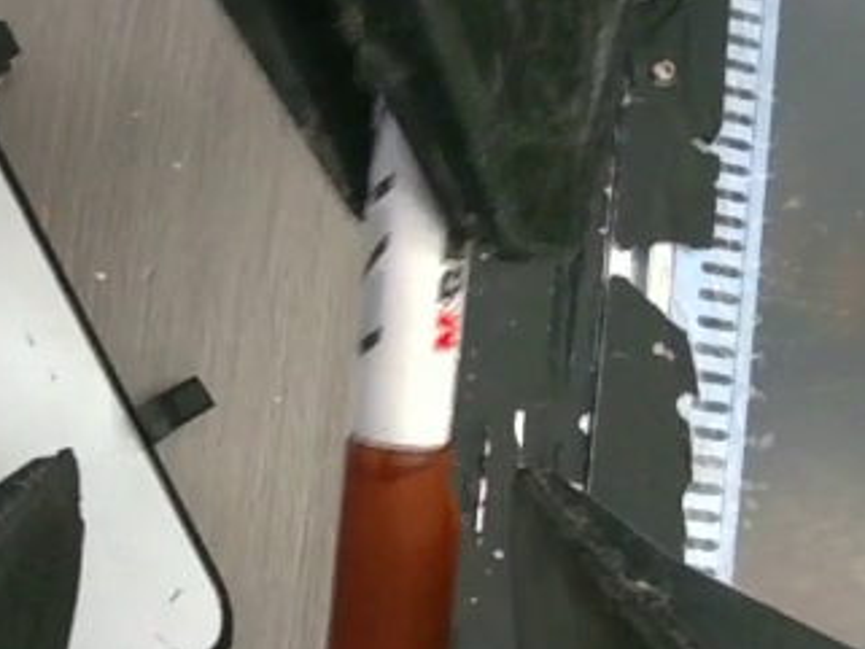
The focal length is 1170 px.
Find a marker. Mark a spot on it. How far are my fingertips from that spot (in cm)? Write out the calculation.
Where the fingertips would meet: pixel (289, 486), depth ≈ 14.9 cm
Marker: pixel (383, 636), depth ≈ 11.2 cm
Forward = object depth - fingertip depth = 11.2 - 14.9 = -3.7 cm
Right of the fingertips ≈ 1.0 cm
Down from the fingertips ≈ 1.0 cm
Total distance = √(forward² + right² + down²) = √((-3.7)² + 1.0² + 1.0²) = 4.0 cm
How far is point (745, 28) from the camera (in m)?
0.485
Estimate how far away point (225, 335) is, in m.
0.425
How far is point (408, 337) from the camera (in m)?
0.109
